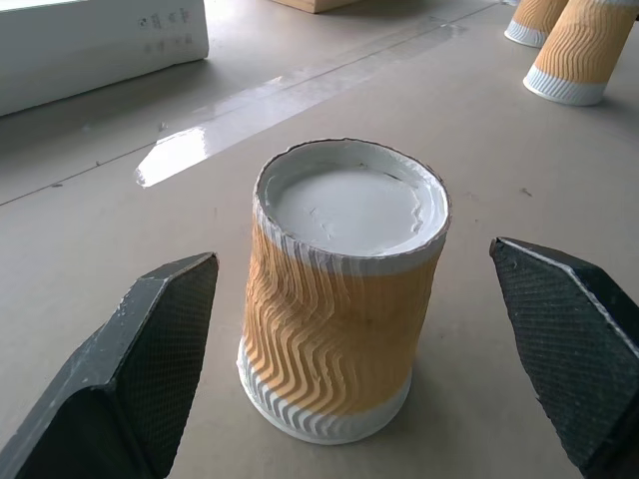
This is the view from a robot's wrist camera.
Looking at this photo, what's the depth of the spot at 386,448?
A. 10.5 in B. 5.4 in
B.
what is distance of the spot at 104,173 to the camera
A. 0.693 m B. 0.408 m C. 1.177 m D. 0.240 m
D.
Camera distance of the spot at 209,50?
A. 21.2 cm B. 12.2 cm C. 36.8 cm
C.
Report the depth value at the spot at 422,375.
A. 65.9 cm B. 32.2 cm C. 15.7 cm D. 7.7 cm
C.
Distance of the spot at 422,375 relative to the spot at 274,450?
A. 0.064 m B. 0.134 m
A.
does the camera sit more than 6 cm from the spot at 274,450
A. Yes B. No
A.
